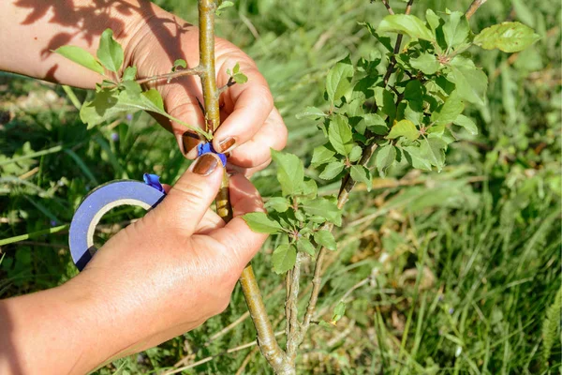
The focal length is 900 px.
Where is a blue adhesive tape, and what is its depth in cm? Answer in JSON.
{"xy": [104, 205], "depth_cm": 56.8}
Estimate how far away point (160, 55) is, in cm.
64.2
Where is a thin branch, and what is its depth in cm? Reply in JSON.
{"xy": [294, 310], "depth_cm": 58.2}
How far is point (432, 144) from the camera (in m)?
0.50
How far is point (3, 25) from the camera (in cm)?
67.8
